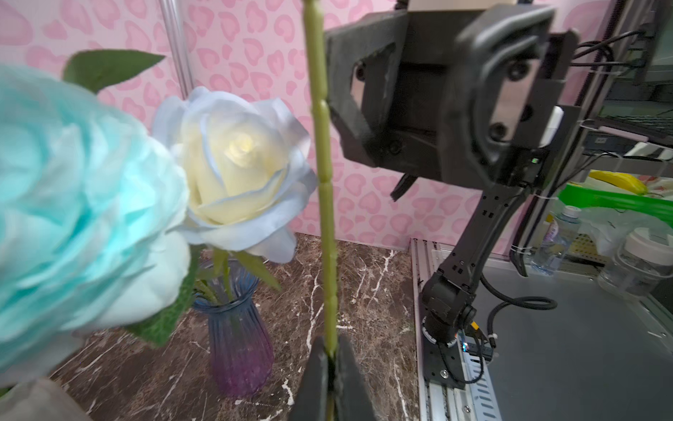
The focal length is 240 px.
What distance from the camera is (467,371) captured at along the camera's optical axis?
0.463 metres

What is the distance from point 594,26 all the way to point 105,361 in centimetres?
114.2

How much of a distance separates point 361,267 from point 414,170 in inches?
22.91

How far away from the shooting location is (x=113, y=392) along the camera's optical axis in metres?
0.409

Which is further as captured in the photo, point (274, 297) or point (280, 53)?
point (280, 53)

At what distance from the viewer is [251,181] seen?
10.8 centimetres

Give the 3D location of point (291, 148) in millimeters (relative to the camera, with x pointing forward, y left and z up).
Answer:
(124, 23, 30)

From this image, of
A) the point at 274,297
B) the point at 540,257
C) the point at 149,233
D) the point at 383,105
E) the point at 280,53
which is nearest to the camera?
the point at 149,233

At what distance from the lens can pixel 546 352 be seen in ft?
1.648

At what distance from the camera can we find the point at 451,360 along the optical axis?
47.4 cm

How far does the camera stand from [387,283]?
0.645m

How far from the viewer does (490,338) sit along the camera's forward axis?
0.510 meters

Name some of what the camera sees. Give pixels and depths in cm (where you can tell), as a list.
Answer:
- ribbed glass vase [236,351]
- long green stem [323,182]: 6.3 cm

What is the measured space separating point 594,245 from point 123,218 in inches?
39.71

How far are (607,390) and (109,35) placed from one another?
120.6 centimetres

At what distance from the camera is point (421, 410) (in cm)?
41.2

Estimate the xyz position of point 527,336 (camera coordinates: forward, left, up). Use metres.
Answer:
(0.528, -0.409, -0.253)

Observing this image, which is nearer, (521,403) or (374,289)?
(521,403)
